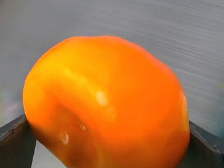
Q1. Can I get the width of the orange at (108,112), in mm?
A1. The orange at (108,112) is roughly 77 mm across.

